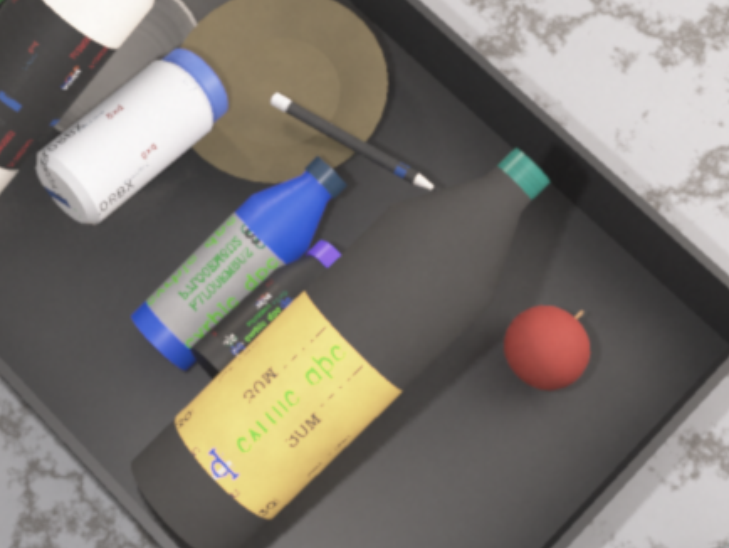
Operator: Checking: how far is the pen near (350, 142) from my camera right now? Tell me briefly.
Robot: Maybe 966 mm.
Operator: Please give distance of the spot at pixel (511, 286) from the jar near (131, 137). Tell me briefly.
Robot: Roughly 300 mm in a straight line.
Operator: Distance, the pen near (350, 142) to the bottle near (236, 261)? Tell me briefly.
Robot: My estimate is 125 mm.
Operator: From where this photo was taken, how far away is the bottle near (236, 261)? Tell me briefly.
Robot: 919 mm, roughly.
